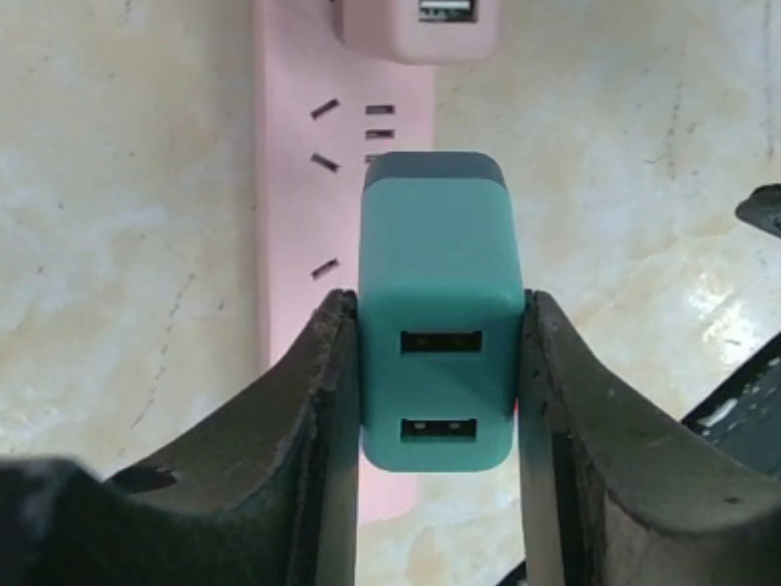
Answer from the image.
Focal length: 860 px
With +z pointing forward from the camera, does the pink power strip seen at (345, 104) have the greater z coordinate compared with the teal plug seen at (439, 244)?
yes
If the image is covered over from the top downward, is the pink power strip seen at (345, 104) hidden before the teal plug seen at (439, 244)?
yes
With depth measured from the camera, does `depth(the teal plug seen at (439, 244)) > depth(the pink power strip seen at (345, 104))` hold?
no
